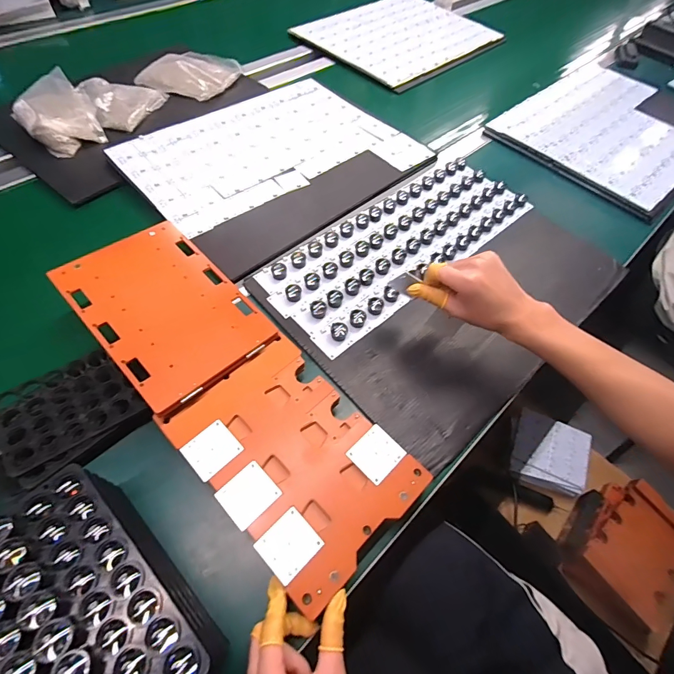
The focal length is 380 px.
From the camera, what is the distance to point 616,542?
0.821m

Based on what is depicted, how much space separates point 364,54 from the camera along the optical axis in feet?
3.122

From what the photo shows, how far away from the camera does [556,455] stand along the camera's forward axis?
93.7cm

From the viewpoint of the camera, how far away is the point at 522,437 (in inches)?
37.62

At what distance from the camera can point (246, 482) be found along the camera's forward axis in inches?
14.88

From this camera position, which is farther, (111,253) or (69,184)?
(69,184)

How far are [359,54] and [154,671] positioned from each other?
1.166 m

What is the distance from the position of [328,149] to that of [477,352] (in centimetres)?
46.4

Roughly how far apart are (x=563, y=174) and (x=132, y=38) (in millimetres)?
1202

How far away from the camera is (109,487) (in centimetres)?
36.6

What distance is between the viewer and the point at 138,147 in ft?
2.205

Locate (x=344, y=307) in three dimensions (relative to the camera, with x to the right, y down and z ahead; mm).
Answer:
(11, -40, 532)

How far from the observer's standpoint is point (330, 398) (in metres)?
0.433

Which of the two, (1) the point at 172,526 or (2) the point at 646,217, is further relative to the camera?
(2) the point at 646,217

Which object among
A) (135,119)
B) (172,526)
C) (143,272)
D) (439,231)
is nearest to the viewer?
(172,526)

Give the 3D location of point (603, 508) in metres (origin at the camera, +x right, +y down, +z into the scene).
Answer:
(0.617, 0.398, 0.891)

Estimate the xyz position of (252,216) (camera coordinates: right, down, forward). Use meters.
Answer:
(-0.136, -0.194, 0.614)

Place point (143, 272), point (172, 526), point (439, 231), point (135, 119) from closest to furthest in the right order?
point (172, 526), point (143, 272), point (439, 231), point (135, 119)

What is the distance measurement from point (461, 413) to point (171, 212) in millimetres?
515

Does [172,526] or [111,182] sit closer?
[172,526]

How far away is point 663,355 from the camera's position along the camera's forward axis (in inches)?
47.49

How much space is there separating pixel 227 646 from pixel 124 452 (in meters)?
0.215

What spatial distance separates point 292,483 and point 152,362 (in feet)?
0.646
